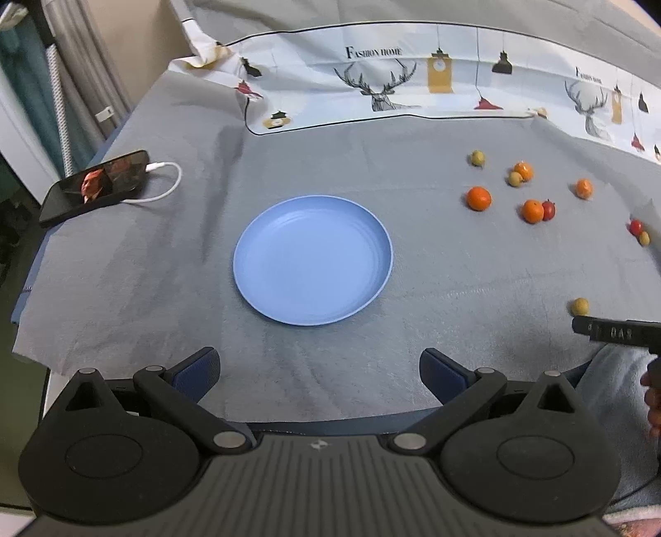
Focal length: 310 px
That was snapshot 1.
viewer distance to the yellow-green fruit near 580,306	29.9 centimetres.
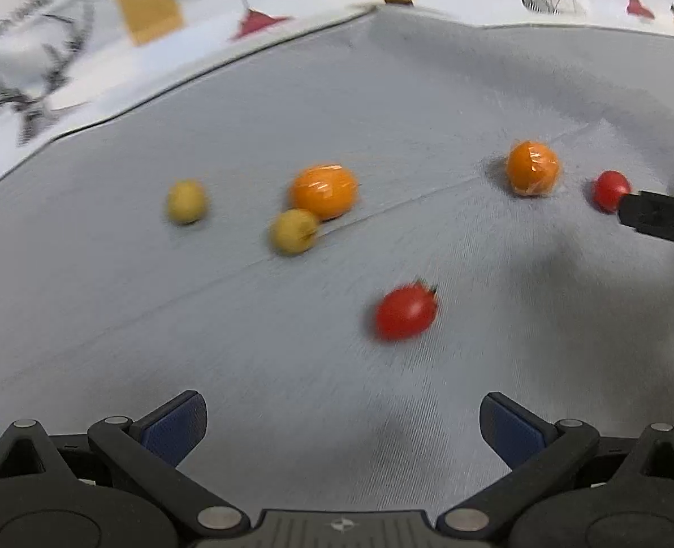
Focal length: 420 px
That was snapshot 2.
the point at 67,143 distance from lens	30.9 centimetres.
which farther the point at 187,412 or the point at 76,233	The point at 76,233.
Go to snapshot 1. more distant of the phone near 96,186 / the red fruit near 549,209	The red fruit.
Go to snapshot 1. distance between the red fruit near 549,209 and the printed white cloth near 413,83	42.1 centimetres.
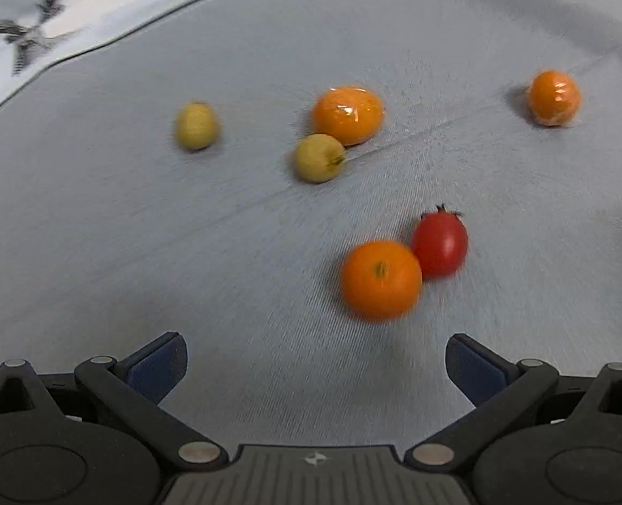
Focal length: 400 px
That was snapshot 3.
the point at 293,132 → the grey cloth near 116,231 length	11.7 centimetres.
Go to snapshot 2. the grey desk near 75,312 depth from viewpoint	23.3 centimetres.
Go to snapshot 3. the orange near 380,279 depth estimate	16.7 centimetres.
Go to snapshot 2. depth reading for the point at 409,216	25.5 centimetres.
